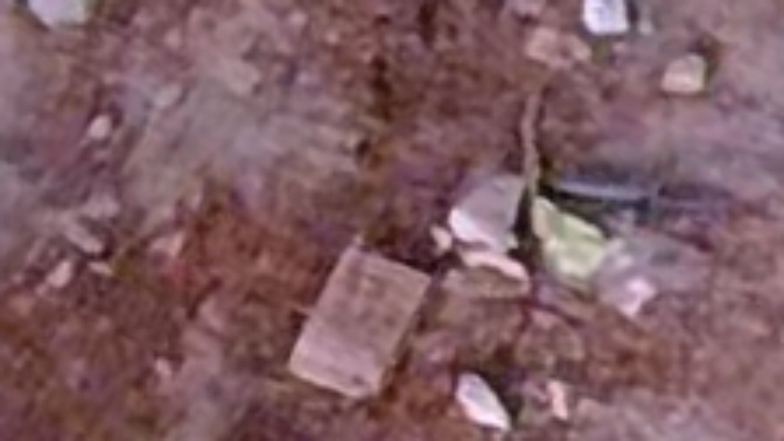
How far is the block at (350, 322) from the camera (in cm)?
64.5
